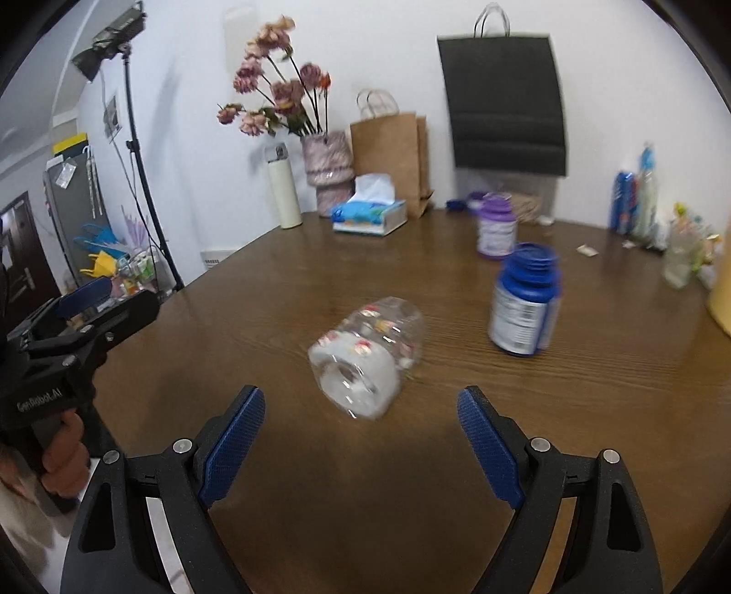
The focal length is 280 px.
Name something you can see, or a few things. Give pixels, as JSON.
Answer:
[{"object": "toppled clear cup", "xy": [366, 355]}, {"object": "brown wooden table", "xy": [594, 411]}]

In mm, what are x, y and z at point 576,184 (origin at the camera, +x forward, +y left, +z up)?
(495, -542, 314)

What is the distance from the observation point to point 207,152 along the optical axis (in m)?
0.897

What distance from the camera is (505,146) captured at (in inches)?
17.38

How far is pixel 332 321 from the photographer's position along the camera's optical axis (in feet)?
1.089

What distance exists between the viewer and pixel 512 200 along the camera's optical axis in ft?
1.729

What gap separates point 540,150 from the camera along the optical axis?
0.402 meters

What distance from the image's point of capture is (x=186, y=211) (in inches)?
45.12

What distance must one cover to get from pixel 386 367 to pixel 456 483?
0.321 feet

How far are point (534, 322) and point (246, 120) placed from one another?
725mm

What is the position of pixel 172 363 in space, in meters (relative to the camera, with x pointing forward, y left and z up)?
(0.305, 0.247, -0.071)

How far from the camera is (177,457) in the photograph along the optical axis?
0.199ft

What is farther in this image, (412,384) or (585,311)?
(585,311)

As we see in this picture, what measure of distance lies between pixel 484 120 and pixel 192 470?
643 mm

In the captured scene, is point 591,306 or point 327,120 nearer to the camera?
point 591,306

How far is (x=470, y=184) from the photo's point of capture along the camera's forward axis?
0.629 m

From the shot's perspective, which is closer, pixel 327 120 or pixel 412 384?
pixel 412 384

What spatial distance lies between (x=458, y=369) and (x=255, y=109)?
981 millimetres
